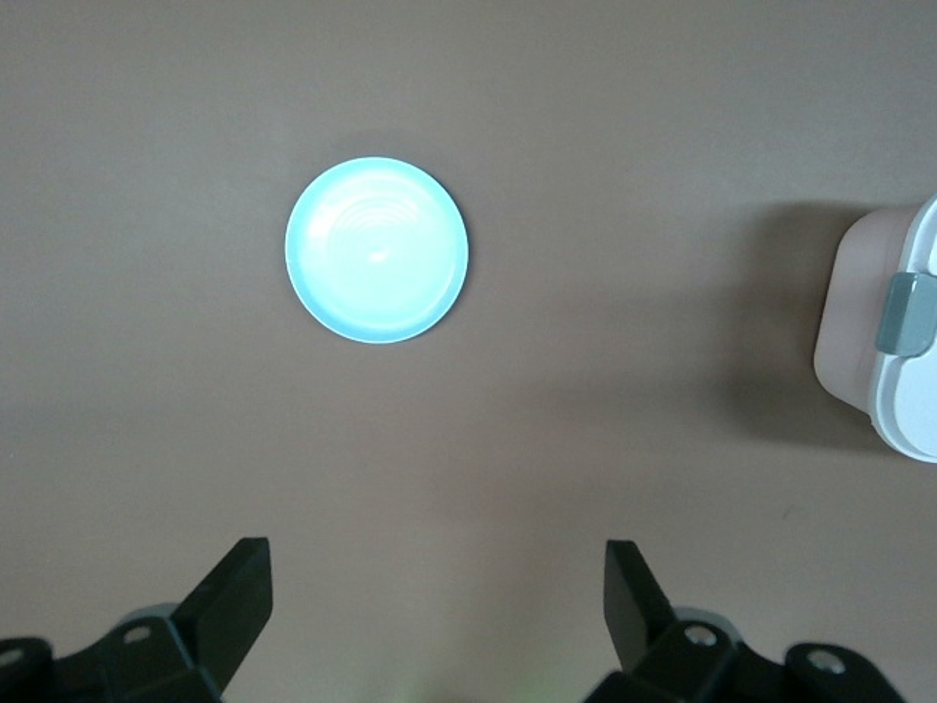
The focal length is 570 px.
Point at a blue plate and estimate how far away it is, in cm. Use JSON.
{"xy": [375, 230], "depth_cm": 57.8}
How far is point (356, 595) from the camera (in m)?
0.67
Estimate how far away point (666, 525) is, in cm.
64.3
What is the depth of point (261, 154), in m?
0.57
